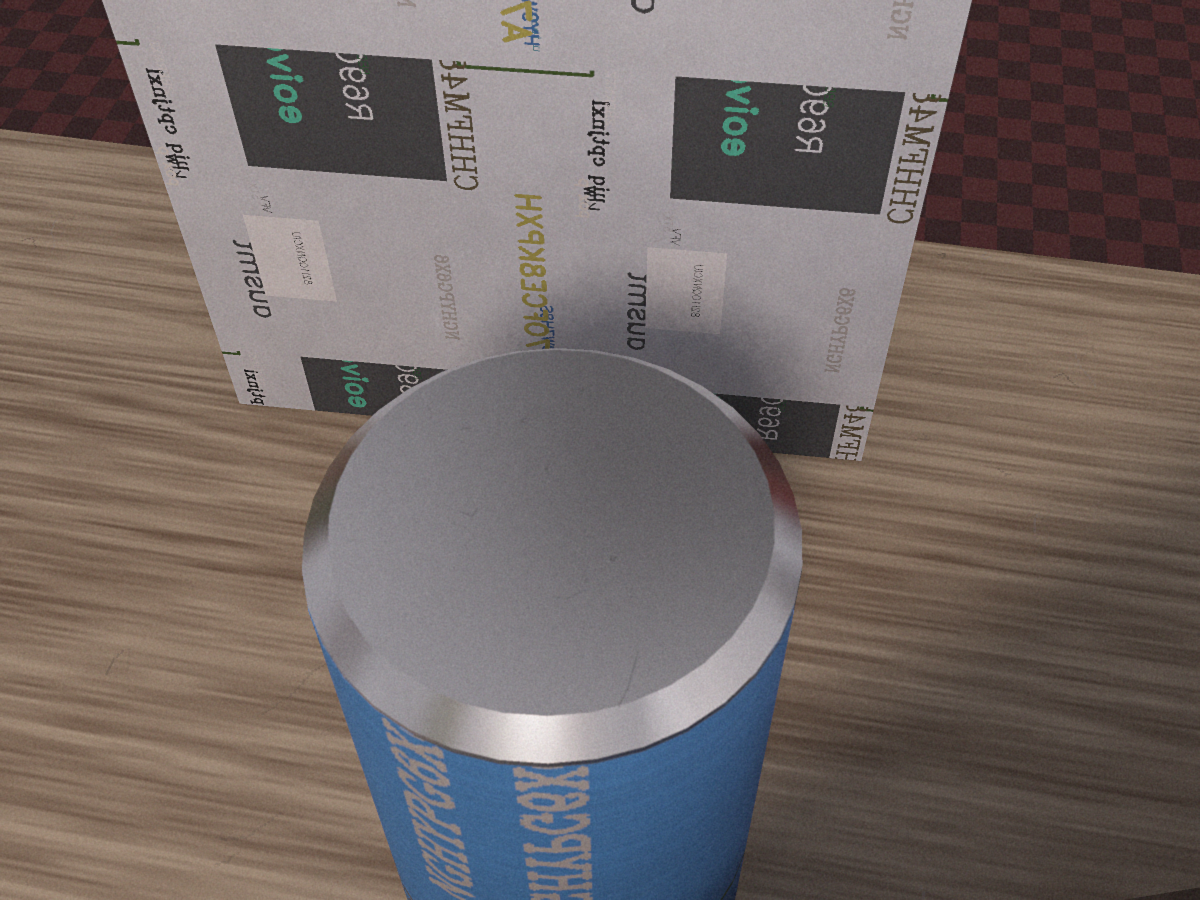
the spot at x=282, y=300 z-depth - 31.3 centimeters.
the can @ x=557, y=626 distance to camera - 16.2 centimeters.
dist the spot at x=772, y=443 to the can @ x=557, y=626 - 17.8 centimeters.
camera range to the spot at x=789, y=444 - 33.1 centimeters.
